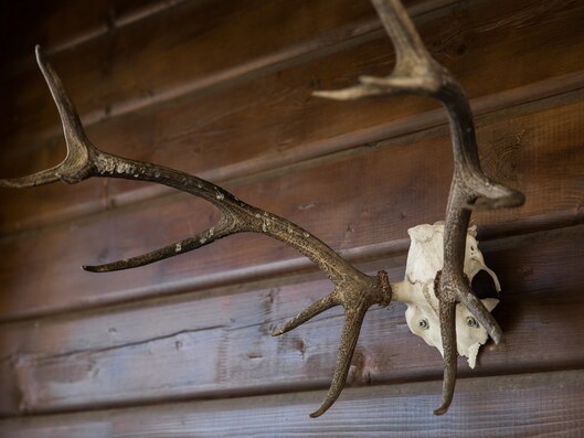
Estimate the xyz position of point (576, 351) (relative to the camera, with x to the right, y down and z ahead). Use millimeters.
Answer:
(389, 181, 1171)

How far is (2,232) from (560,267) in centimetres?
139

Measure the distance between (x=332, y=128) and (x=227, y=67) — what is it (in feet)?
1.09

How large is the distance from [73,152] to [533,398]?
73 cm

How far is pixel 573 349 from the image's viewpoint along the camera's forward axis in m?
1.17

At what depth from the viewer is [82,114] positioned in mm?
2037

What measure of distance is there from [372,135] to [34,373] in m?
0.95

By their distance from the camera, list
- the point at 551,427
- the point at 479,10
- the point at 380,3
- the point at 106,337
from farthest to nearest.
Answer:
the point at 106,337 → the point at 479,10 → the point at 551,427 → the point at 380,3

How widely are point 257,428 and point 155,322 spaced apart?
0.36 meters

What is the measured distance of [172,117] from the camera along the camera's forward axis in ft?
6.04

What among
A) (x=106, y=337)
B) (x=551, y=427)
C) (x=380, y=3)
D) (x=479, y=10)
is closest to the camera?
(x=380, y=3)

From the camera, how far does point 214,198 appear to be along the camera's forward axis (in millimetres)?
1244

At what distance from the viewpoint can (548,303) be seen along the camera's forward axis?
3.97 ft

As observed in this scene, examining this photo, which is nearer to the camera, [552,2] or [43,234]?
[552,2]

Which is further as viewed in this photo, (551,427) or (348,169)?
(348,169)

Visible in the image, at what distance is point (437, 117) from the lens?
1409 millimetres

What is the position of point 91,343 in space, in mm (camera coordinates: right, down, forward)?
(-423, 262, 1806)

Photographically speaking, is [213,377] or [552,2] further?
[213,377]

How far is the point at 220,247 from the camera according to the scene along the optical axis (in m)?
1.65

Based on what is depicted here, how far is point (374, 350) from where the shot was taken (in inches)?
54.2

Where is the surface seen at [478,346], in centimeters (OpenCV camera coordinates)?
(26, 18, 122)

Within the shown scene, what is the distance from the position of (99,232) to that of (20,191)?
0.31 metres

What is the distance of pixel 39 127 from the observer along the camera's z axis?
83.1 inches
